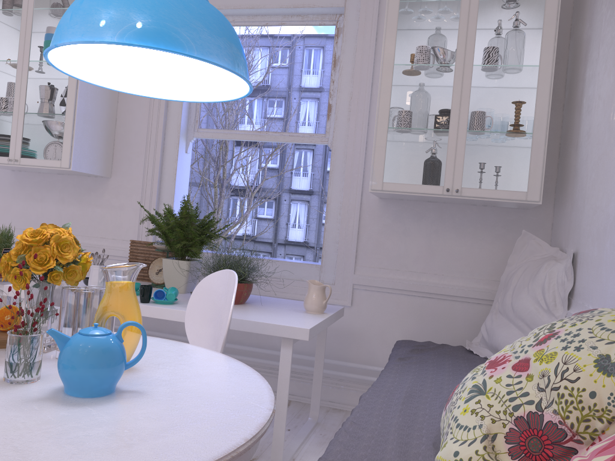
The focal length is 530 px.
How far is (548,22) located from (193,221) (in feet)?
6.50

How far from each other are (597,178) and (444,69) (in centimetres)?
95

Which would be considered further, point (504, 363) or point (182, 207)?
point (182, 207)

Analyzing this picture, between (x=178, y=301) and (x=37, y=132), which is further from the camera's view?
(x=37, y=132)

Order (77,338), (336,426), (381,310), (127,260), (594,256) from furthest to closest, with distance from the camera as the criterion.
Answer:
(127,260) > (381,310) > (336,426) > (594,256) > (77,338)

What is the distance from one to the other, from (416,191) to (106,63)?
156cm

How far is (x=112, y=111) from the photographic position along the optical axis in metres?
3.52

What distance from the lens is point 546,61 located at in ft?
8.23

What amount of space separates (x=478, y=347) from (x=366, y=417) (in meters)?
1.32

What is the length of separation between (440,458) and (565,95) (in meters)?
2.39

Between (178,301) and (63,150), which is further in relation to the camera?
(63,150)

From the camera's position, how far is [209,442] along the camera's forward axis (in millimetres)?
948

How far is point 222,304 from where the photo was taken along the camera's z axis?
6.49 ft

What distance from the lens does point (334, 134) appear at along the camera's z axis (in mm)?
3210

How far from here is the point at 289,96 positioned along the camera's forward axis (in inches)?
134

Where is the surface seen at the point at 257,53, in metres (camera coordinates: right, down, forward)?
(-0.32, -1.16, 3.47)

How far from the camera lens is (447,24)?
8.63 ft

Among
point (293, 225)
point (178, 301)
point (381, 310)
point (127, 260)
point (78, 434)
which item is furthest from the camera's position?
point (293, 225)

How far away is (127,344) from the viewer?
1.32m

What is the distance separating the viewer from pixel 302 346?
320cm

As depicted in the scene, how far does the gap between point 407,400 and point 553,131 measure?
1841mm

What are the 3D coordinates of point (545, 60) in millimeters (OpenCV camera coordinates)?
(1120, -800, 2511)

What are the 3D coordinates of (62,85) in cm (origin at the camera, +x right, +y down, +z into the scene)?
(-147, -87, 320)
